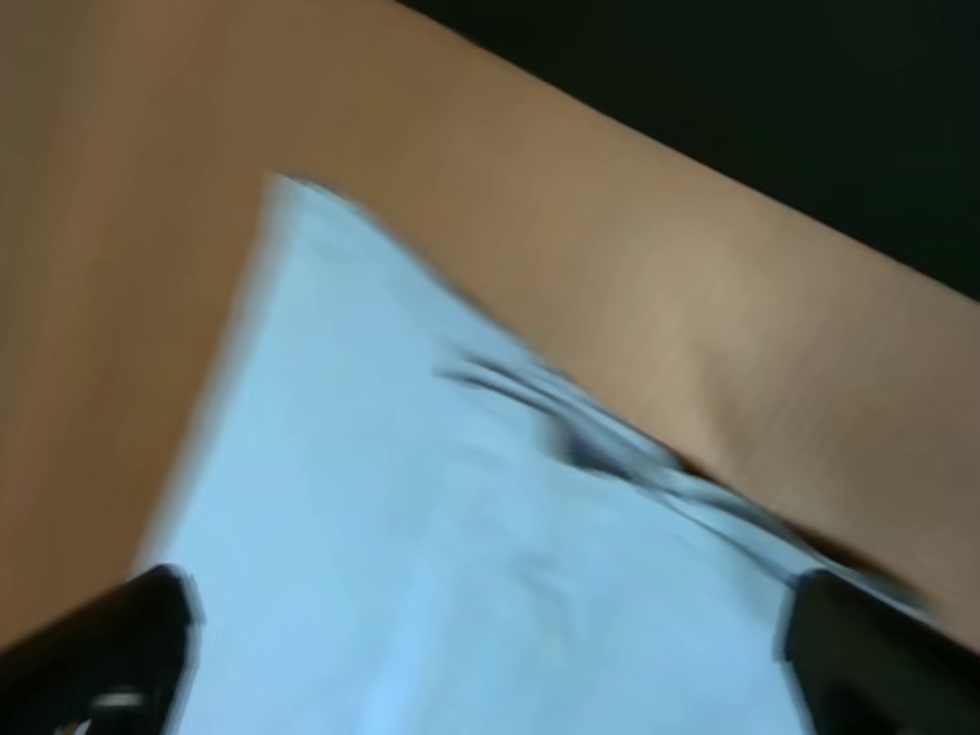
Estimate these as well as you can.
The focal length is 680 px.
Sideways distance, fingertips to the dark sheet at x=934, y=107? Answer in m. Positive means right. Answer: +0.14
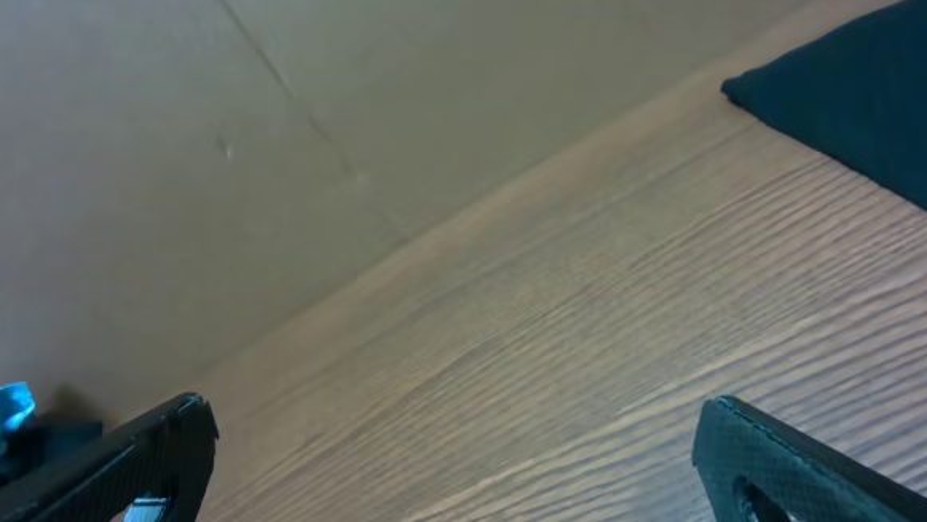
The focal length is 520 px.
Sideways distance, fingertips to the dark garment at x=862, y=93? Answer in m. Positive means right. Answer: +0.30
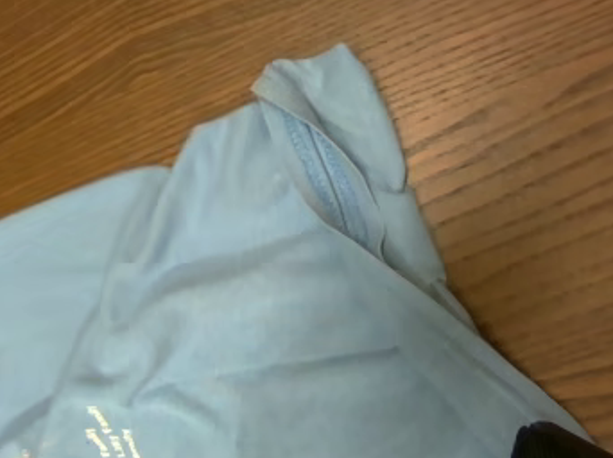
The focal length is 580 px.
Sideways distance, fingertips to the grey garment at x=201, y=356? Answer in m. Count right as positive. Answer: -0.02
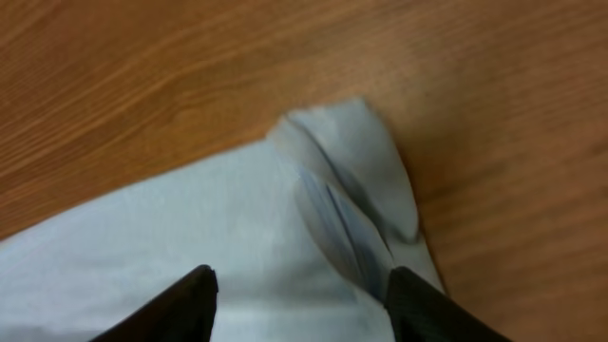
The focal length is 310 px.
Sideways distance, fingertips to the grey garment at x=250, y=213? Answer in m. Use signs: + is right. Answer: -0.03
